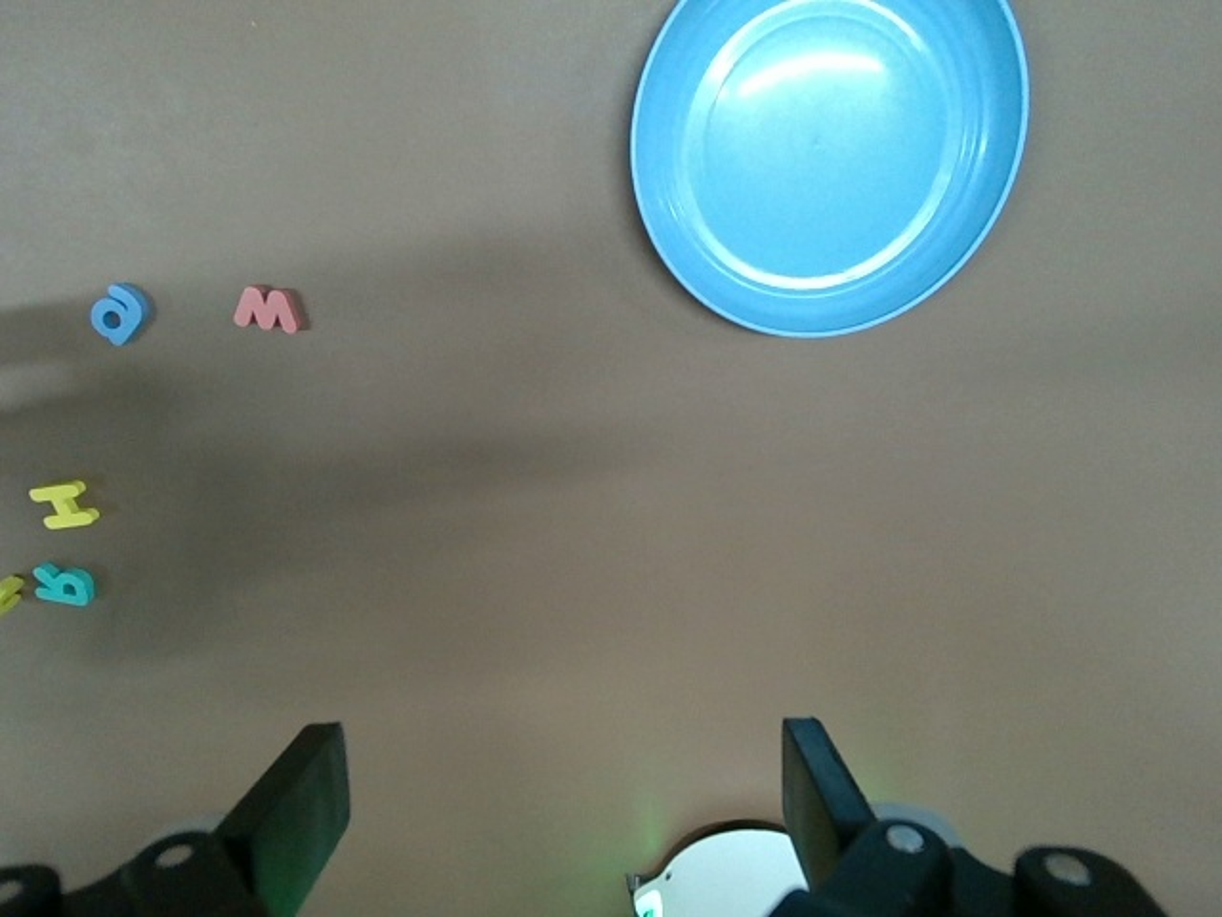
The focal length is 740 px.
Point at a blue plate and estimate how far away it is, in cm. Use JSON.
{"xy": [829, 144], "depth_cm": 38.2}
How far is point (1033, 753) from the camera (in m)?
0.562
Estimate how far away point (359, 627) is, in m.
0.519
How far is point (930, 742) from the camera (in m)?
0.558
